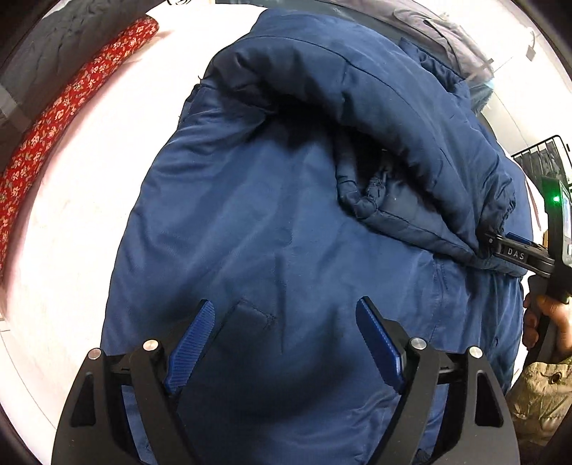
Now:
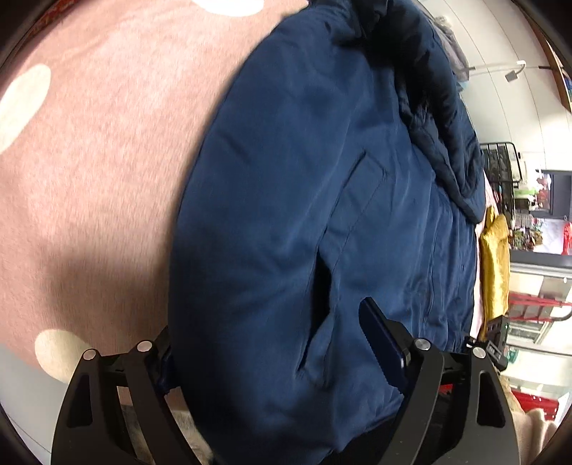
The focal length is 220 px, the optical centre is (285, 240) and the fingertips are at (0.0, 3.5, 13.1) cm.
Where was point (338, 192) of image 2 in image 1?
[202, 348]
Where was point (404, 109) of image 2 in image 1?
[343, 195]
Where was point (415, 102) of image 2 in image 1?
[372, 170]
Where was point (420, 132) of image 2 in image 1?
[377, 218]
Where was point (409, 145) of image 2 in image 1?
[357, 243]
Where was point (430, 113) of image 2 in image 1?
[397, 179]
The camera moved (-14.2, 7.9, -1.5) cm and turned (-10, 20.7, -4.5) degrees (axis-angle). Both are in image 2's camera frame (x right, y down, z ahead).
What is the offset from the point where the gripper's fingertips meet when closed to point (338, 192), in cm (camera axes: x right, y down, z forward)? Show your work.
Same point in image 1: (202, 348)
Lens distortion: significant, but it mostly cancels in the depth
Without the rotation = (202, 348) rotated by (10, -20.7, 4.5) degrees = (94, 312)
Shift in x = 94 − 338 = -244 px
Pixels from centre = 94 − 285 = -191 px
Depth = (focal length × move right − pixels from centre × move ahead) ÷ shift = (220 × (-14.2) − (-191) × (-1.5)) ÷ (-244) = (-3124 − 286.5) ÷ (-244) = -3410.5 ÷ (-244) = 14.0 cm
Right of the camera = (x − centre x) × depth ÷ focal length = (338 − 285) × 14.0 ÷ 220 = 3.4 cm
Down from the camera = (y − centre y) × depth ÷ focal length = (192 − 240) × 14.0 ÷ 220 = -3.1 cm
Offset = (right, down, depth) − fingertips = (3.4, -3.1, 14.0) − (0.0, 3.5, 13.1) = (3.4, -6.6, 0.9) cm
Is that point where the fingertips would close? no
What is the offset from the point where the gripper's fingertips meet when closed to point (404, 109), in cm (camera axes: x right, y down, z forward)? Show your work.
Same point in image 1: (343, 195)
Lens distortion: too large to triangulate
Depth ≈ 18.5 cm
Right of the camera ≈ 13.1 cm
Down from the camera ≈ -14.4 cm
Offset = (right, down, depth) − fingertips = (13.1, -14.4, 18.5) − (0.0, 3.5, 13.1) = (13.1, -17.9, 5.4) cm
Is that point where the fingertips would close? no
